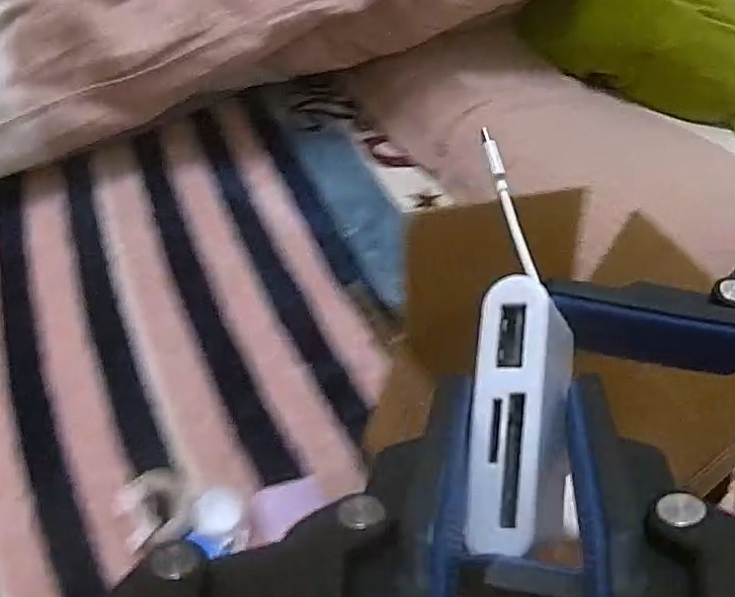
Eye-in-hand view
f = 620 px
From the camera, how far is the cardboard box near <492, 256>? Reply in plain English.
In camera coordinates, the cardboard box near <492, 256> has a depth of 33.5 cm.

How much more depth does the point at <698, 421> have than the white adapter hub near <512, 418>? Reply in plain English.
The depth of the point at <698, 421> minus the depth of the white adapter hub near <512, 418> comes out to 20.9 cm.

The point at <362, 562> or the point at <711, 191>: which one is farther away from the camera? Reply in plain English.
Out of the point at <362, 562> and the point at <711, 191>, the one further from the camera is the point at <711, 191>.

